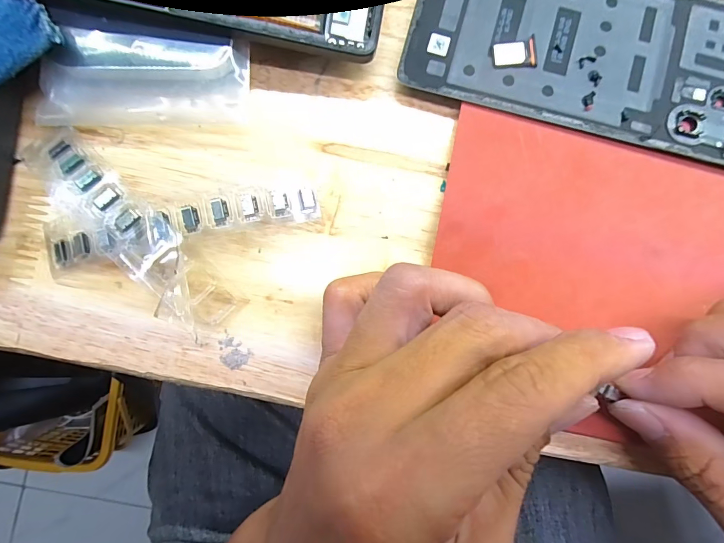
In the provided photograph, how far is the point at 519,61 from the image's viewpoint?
0.158 m

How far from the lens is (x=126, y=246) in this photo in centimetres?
14.1

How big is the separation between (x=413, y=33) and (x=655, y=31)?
103 mm

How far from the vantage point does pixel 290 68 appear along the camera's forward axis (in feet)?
0.548

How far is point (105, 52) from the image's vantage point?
15.1 centimetres

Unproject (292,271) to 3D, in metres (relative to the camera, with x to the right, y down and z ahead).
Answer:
(-0.030, 0.000, 0.162)

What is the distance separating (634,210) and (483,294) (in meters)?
0.087

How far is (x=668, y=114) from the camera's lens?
0.157 meters

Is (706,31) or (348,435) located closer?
(348,435)

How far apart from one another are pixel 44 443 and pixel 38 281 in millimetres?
786

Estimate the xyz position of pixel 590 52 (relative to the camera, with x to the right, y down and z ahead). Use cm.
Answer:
(9.7, -9.3, 16.0)

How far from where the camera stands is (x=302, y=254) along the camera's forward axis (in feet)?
0.534

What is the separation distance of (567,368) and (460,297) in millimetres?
36

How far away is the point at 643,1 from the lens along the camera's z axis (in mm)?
161

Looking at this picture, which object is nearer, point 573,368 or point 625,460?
point 573,368

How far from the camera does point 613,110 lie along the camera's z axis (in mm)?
157

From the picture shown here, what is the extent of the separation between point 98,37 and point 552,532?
384 mm

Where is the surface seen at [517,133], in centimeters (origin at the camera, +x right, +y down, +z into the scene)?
(6.5, -5.8, 15.8)

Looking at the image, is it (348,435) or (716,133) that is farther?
(716,133)

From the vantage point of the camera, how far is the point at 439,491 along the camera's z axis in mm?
83

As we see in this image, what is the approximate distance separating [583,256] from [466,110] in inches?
3.06
